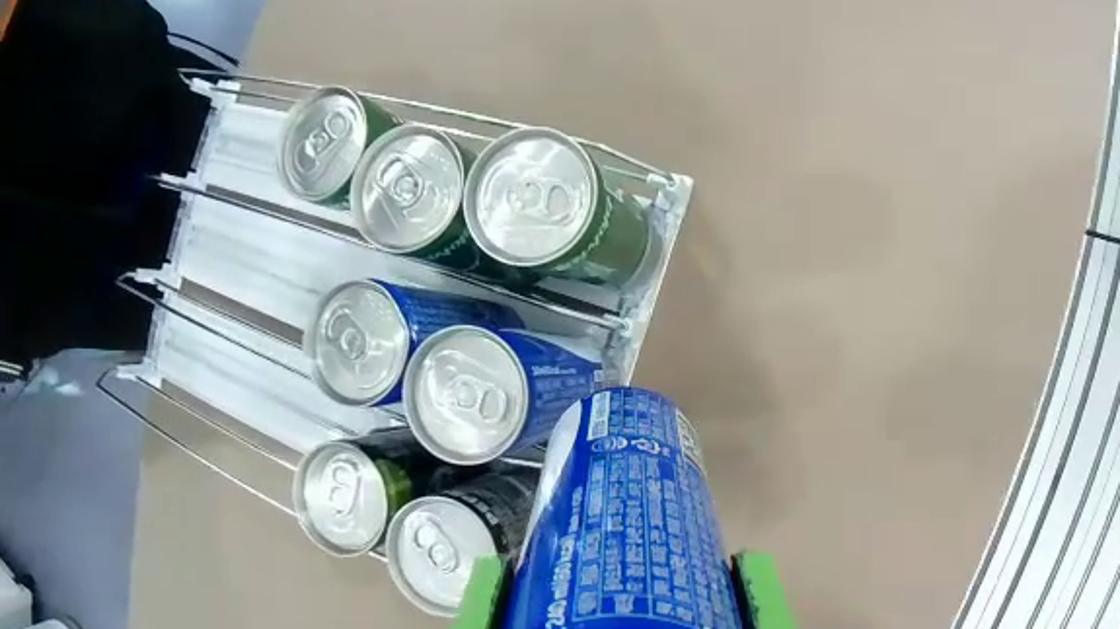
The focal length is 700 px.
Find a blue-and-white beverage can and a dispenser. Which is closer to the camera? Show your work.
Blue-and-white beverage can: pixel (628, 581), depth ≈ 11.3 cm
Dispenser: pixel (236, 269), depth ≈ 44.4 cm
Depths: 11.3 < 44.4
Closer: blue-and-white beverage can
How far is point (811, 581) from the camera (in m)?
0.368
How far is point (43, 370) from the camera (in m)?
1.734
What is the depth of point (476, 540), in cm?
27.5
